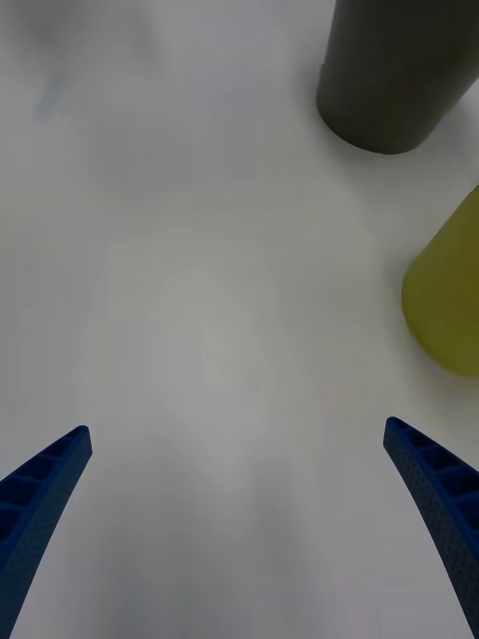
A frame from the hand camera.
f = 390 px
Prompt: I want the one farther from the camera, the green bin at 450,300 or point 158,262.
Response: point 158,262

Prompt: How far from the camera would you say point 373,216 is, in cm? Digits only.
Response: 44.7

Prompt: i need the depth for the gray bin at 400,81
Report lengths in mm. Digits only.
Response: 385

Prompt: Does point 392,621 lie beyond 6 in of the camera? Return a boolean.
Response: true

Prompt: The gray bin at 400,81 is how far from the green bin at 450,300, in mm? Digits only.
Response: 226

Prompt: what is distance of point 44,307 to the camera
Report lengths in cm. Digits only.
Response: 36.6

